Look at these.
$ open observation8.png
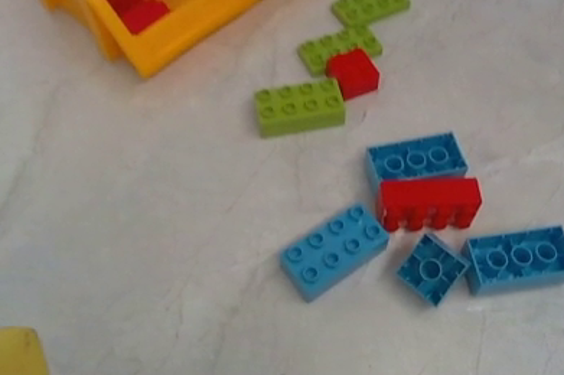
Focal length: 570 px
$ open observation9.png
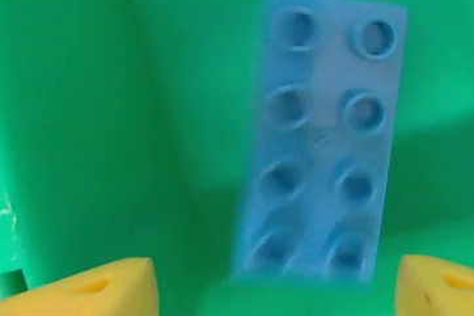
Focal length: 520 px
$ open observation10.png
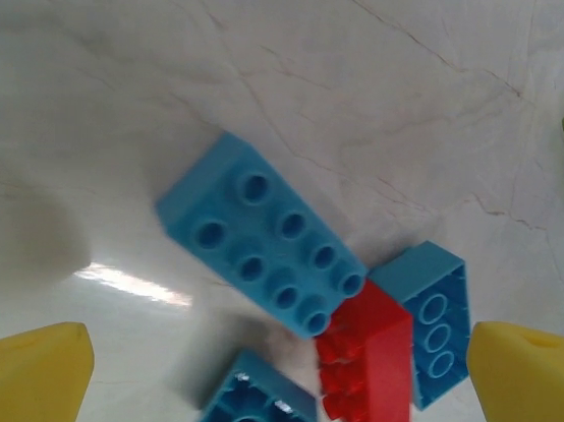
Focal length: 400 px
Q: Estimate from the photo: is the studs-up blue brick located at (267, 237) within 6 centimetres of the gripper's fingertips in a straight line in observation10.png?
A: yes
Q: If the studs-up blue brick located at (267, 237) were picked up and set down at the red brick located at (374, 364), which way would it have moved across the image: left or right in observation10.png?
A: right
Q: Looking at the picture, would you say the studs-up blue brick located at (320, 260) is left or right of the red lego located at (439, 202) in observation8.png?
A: left
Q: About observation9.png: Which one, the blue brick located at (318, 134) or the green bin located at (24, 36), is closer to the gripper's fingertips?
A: the blue brick
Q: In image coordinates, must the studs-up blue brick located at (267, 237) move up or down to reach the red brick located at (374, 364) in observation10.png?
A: down
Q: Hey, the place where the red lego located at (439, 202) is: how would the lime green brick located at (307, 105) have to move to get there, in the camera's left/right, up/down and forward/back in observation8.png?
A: right 8.4 centimetres, down 6.4 centimetres, back 5.3 centimetres
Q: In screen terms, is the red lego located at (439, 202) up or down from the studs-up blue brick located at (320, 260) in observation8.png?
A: up
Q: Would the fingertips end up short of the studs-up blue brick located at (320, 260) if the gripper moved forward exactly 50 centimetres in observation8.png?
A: no
